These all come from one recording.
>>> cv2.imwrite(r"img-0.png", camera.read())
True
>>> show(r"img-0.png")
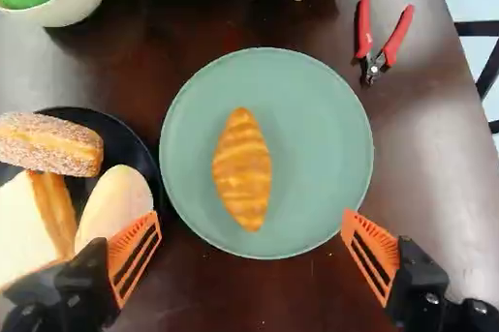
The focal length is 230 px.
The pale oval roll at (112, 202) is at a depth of 24.1 centimetres.
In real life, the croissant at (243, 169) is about 13.8 centimetres long.
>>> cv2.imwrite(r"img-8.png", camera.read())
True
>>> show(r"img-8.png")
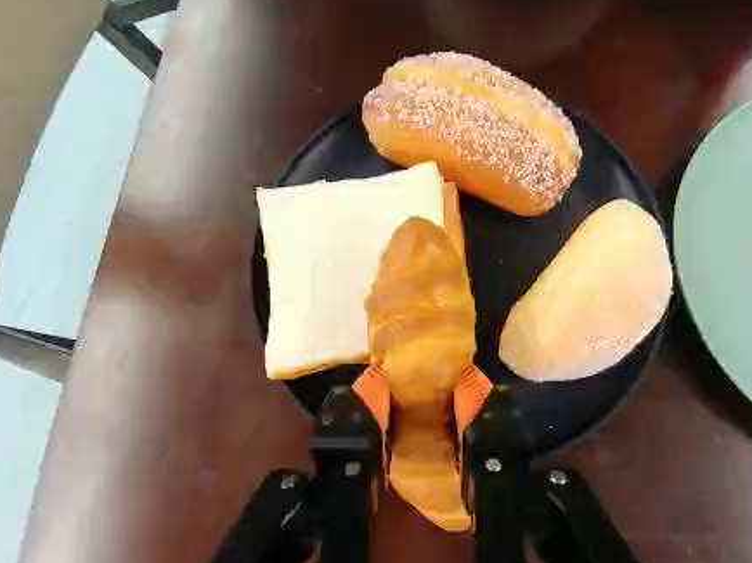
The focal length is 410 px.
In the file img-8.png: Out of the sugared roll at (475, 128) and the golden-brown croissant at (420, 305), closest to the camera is the golden-brown croissant.
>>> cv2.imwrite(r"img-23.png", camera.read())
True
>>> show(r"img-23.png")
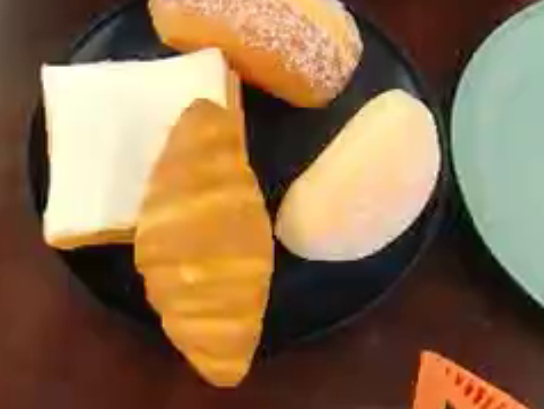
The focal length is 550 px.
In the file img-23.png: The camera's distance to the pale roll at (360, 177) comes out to 28.8 centimetres.
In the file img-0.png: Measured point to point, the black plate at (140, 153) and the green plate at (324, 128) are 23.5 centimetres apart.
